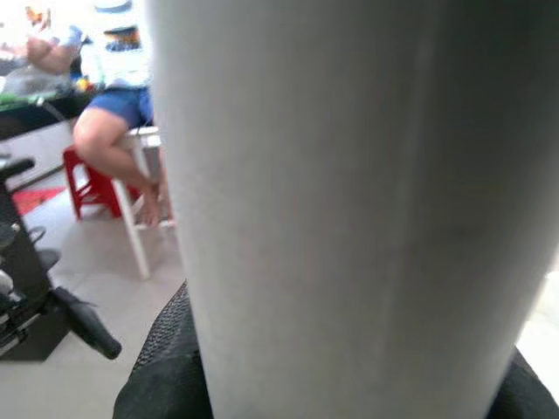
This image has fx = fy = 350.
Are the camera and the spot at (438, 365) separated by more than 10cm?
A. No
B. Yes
A
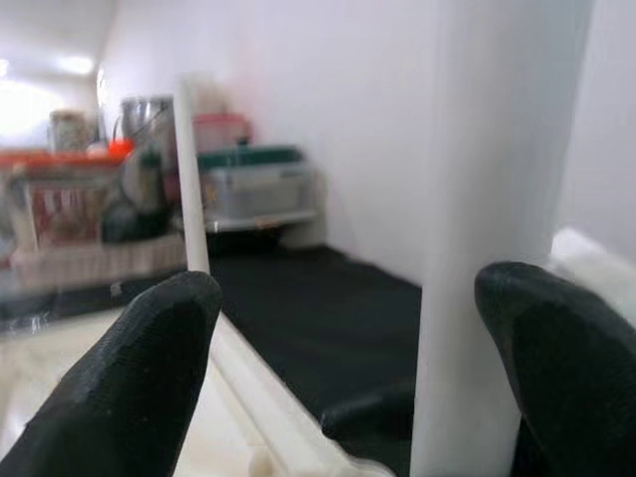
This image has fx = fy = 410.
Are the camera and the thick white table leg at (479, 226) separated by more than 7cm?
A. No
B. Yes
B
